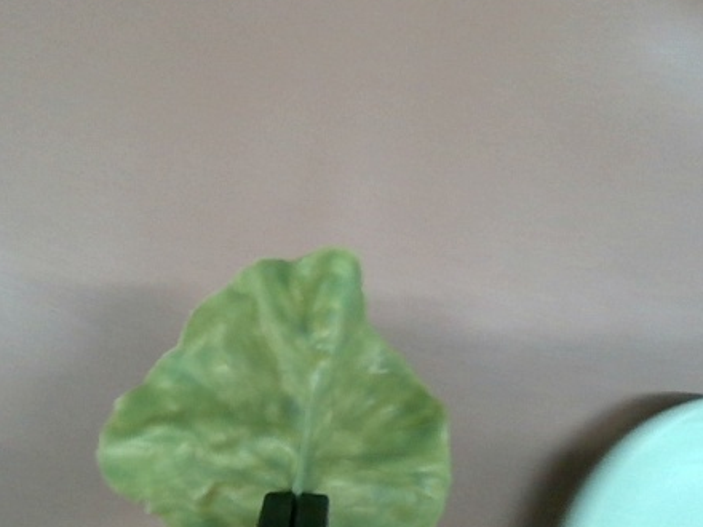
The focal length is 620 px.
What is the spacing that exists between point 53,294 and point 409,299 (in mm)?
165

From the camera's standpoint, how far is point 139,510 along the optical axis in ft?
0.89

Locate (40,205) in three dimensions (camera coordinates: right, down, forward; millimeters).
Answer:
(-139, -26, 275)

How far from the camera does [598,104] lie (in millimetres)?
332

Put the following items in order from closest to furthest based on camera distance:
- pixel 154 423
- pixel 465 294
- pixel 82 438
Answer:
pixel 154 423
pixel 82 438
pixel 465 294

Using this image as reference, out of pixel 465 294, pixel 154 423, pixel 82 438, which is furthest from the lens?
pixel 465 294

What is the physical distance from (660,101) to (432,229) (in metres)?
0.14

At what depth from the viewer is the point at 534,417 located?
0.31m

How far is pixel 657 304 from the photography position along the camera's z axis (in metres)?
0.33

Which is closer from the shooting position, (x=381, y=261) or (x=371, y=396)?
(x=371, y=396)

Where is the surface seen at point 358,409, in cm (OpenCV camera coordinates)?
(0.2, 3.7, 15.6)

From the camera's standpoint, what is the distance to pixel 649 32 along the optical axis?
34.1 cm

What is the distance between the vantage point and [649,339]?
1.068ft

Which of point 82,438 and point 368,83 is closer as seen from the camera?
point 82,438

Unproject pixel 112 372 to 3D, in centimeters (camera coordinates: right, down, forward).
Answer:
(-10.8, 5.0, 27.4)

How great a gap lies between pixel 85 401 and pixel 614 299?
0.869ft

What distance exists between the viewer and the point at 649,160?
334 mm

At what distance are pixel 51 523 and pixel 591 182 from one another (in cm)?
30.9

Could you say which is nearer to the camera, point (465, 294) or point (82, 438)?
point (82, 438)

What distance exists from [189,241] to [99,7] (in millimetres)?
114

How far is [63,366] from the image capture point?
0.886 feet

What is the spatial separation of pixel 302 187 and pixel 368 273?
0.05 metres

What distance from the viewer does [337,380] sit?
15.6 centimetres
